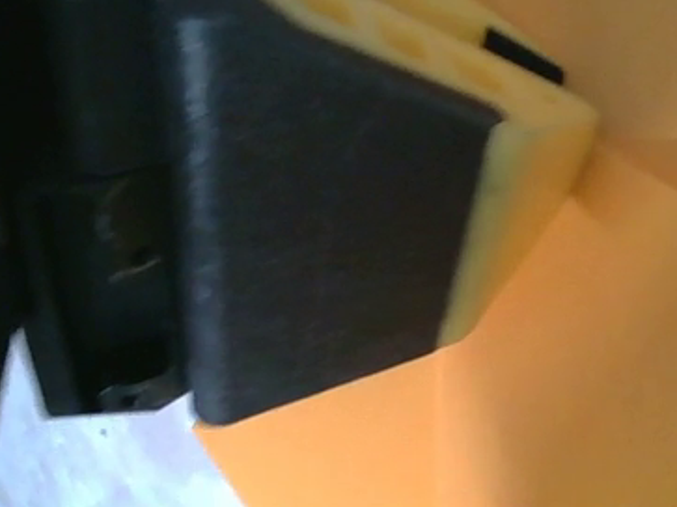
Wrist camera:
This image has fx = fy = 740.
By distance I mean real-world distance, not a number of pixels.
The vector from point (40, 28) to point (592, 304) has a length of 94 mm.
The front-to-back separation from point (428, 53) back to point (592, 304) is 38 mm.
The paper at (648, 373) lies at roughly 120 mm from the camera.
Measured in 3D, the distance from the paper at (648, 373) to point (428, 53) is 68 mm.
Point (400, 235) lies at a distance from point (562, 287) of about 53 mm.
